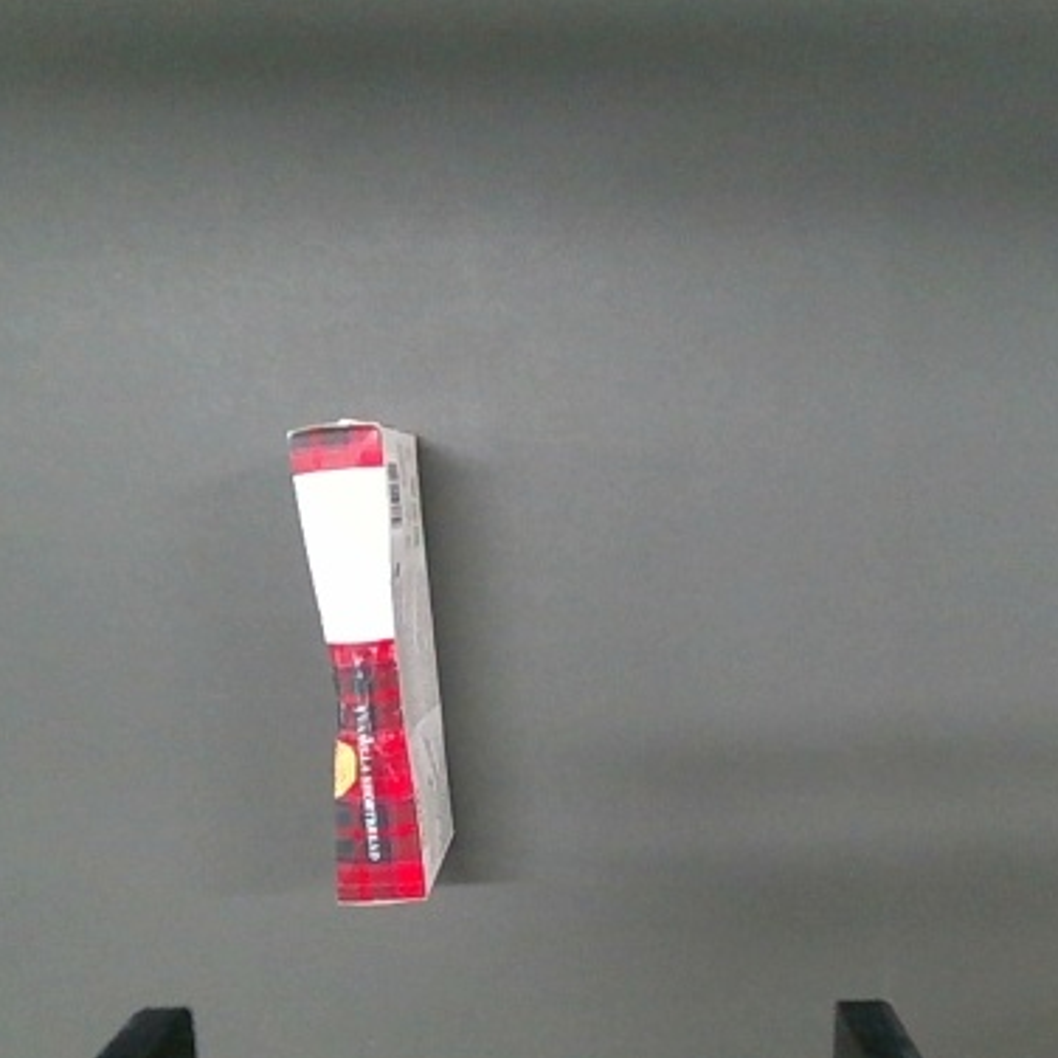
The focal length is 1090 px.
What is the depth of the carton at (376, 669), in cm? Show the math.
True size ≈ 21.9 cm
Edges: (349, 419), (402, 900)
Size in pixels = √((402 − 349)² + (900 − 419)²) = 484 px
Distance = focal length × true size ÷ size in pixels = 1090 × 21.9 ÷ 484 = 49.3 cm
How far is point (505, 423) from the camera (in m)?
0.517
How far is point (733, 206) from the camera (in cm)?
50.0
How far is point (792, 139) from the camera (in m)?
0.495
